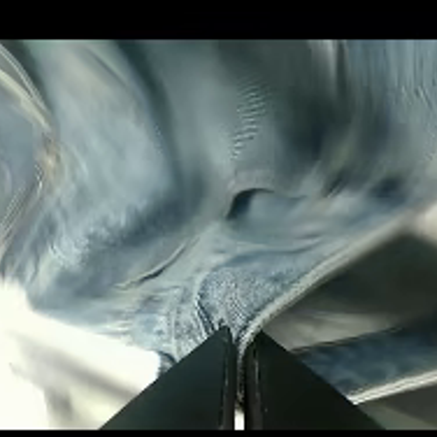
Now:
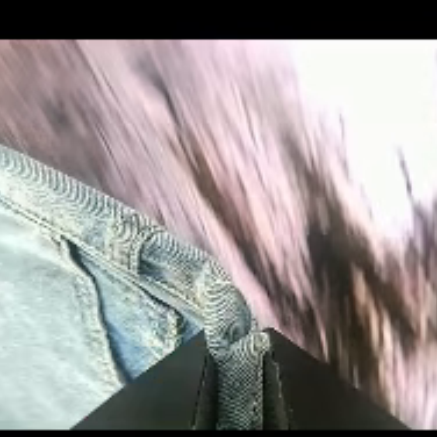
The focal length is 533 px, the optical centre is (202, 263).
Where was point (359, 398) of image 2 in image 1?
on the gripper
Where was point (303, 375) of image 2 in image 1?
on the gripper
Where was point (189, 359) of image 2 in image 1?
on the gripper
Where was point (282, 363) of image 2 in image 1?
on the gripper
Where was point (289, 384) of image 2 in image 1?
on the gripper
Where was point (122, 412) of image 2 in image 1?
on the gripper
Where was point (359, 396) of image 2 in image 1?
on the gripper
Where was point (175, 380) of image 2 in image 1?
on the gripper
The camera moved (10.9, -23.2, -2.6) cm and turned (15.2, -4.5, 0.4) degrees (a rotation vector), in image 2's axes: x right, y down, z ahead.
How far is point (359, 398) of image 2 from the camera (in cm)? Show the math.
Match in image 1: it moves with the camera, so can't triangulate
Depth ≈ 11.5 cm
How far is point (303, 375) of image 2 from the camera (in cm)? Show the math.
Match in image 1: it moves with the camera, so can't triangulate
Depth ≈ 12.9 cm
